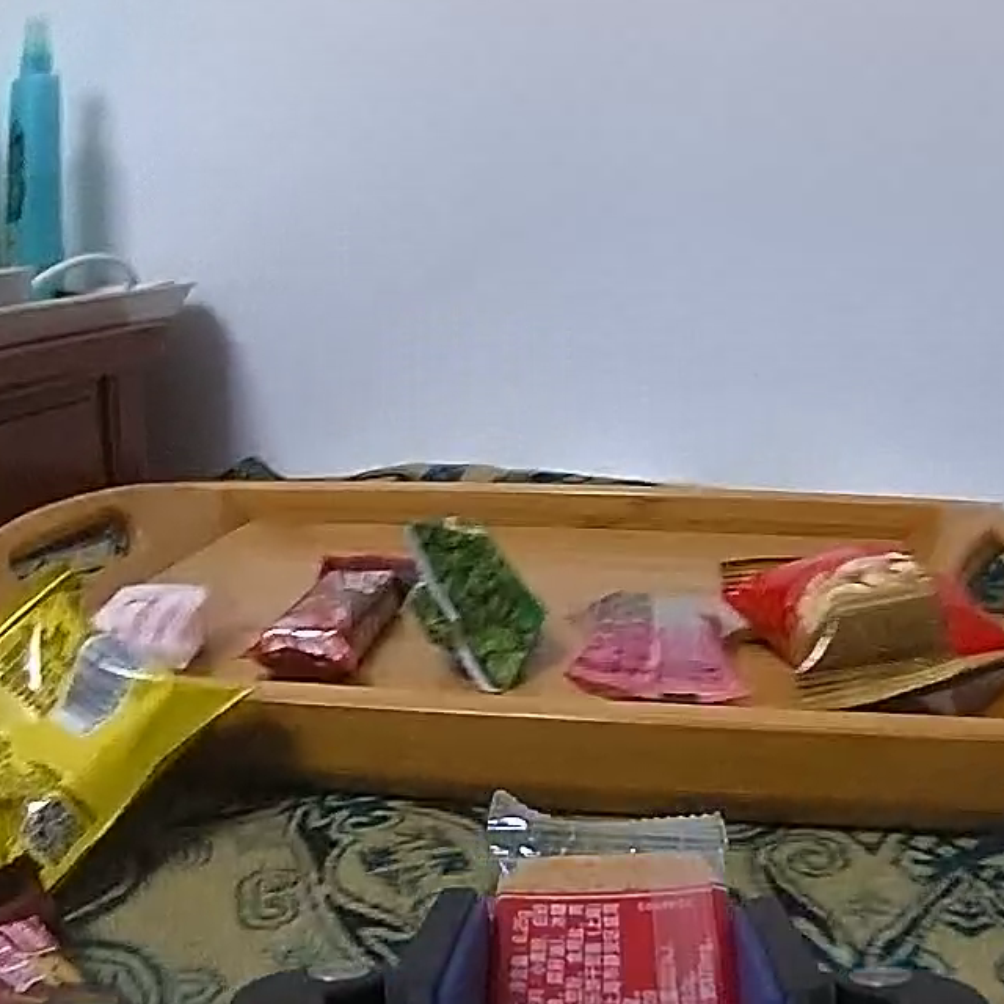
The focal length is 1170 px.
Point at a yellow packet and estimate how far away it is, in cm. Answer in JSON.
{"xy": [46, 725], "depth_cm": 25.2}
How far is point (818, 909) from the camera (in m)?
0.232
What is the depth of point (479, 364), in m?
0.700
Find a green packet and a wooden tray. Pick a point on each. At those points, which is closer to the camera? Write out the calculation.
Green packet: at (472, 606), depth ≈ 32.1 cm
Wooden tray: at (394, 733), depth ≈ 27.0 cm
Depths: 27.0 < 32.1
Closer: wooden tray
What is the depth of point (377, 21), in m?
0.645
